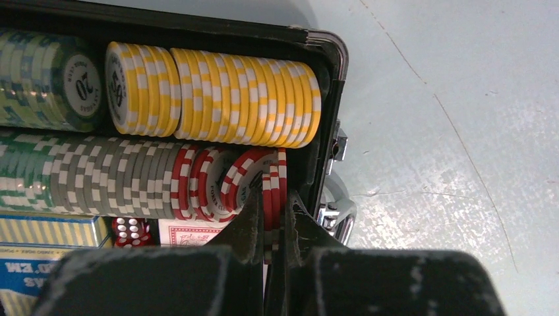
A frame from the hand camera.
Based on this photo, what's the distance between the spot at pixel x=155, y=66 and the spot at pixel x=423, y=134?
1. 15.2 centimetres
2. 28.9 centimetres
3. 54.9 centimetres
1. 15.2 centimetres
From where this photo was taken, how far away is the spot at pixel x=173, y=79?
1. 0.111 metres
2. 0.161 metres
1. 0.111 metres
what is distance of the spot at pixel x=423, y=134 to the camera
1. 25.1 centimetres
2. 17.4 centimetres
2. 17.4 centimetres
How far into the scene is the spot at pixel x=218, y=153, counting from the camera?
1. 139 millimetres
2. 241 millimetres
1. 139 millimetres
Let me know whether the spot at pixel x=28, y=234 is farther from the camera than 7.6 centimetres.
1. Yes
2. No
1. Yes
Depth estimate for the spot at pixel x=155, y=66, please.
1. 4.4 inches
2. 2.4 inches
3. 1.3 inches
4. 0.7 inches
1. 4.4 inches
